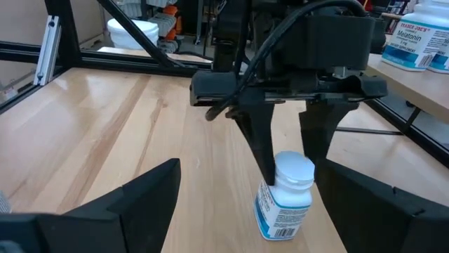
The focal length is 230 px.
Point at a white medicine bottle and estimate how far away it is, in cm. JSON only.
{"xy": [287, 195], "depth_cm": 19.8}
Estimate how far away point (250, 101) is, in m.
0.178
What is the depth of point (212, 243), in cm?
21.7
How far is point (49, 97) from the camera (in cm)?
40.2
